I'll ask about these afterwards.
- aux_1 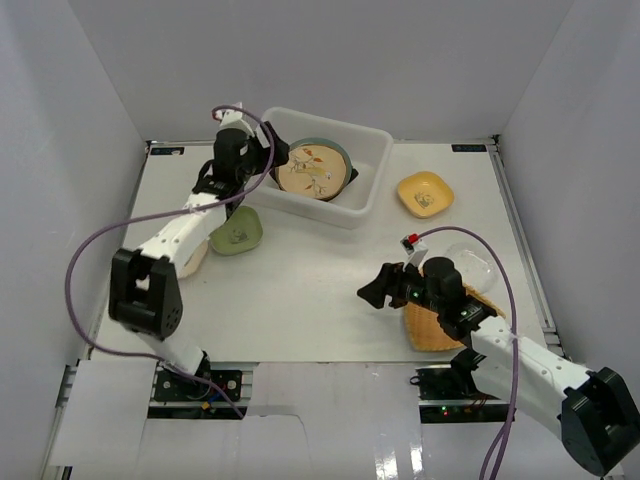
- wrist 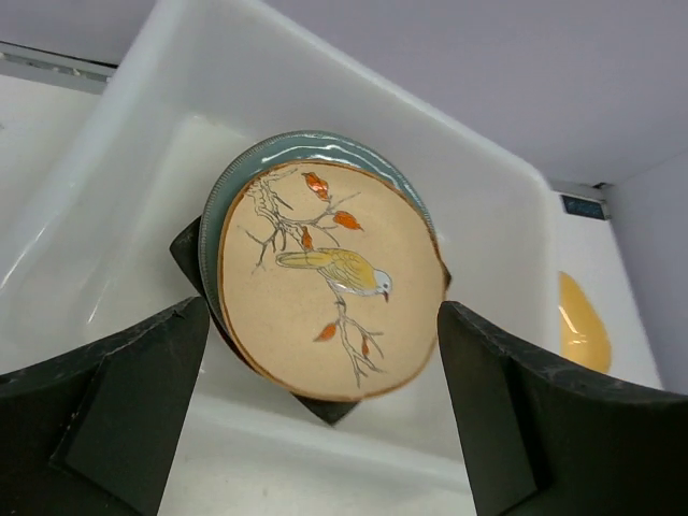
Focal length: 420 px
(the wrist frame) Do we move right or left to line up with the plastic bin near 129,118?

left

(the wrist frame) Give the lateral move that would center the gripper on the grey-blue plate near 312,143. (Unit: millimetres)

left: 17

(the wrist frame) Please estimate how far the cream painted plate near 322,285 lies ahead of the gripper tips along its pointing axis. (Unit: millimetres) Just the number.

119

